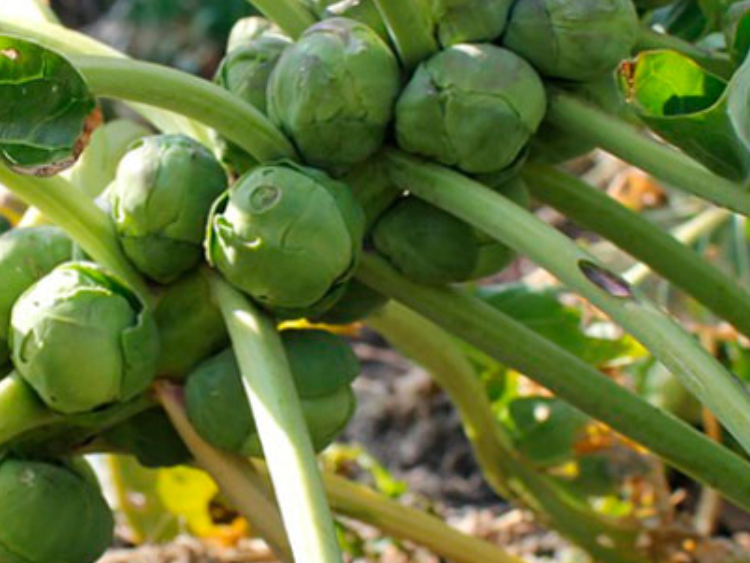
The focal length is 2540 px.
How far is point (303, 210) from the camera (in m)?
0.581
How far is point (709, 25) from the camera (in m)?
0.674
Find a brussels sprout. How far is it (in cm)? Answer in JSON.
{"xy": [311, 380], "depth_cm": 61.8}
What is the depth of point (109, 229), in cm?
62.2
